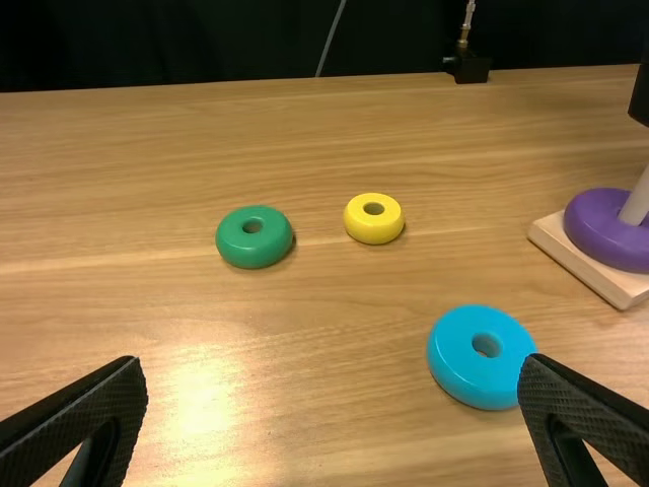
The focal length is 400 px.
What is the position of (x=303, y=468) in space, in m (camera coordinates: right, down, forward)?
(-0.012, 0.111, 0.192)

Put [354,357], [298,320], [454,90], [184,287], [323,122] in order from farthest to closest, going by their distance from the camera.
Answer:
[454,90]
[323,122]
[184,287]
[298,320]
[354,357]

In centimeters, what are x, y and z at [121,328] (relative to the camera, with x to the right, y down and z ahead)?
(-13.3, 5.6, 25.4)

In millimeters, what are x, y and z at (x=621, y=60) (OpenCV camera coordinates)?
(506, -312, 677)

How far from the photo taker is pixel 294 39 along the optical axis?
0.569 meters

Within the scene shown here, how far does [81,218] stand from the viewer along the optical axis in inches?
13.27

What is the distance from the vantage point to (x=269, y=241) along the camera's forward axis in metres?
0.287

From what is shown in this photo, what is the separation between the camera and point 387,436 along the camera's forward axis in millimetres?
203

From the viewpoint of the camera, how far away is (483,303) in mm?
268

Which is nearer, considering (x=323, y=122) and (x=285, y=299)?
(x=285, y=299)

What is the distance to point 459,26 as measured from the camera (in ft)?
1.941

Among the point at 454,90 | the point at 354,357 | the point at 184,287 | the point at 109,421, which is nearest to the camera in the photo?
the point at 109,421

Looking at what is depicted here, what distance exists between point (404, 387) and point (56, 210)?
32.6 centimetres

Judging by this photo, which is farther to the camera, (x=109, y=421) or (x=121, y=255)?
(x=121, y=255)

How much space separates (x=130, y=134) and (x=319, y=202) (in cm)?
25.5

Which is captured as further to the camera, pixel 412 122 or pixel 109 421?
pixel 412 122

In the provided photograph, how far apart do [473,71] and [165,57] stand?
0.435m

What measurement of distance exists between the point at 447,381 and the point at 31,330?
0.849 feet

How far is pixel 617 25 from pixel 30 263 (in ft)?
2.817

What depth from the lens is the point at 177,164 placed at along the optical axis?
0.402 m

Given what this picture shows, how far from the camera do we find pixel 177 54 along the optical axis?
56.1 centimetres

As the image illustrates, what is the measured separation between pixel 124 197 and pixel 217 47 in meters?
0.313

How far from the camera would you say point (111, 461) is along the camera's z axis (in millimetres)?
68
